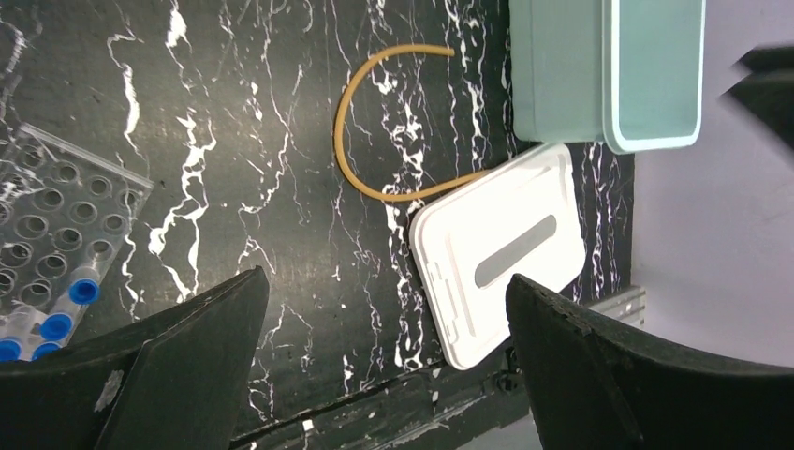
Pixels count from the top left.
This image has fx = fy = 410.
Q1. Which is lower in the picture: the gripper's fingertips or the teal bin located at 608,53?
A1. The gripper's fingertips are lower in the picture.

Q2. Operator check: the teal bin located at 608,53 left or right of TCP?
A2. Right, that's it.

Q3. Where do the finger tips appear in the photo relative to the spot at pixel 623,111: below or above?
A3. The finger tips appear below the spot at pixel 623,111 in the photo.

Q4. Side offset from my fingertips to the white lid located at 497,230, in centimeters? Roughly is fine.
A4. It comes to 14 cm to the right.

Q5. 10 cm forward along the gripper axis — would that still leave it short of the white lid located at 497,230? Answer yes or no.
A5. yes

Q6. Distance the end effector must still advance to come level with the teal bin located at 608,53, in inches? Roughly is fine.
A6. The teal bin located at 608,53: 12 in.

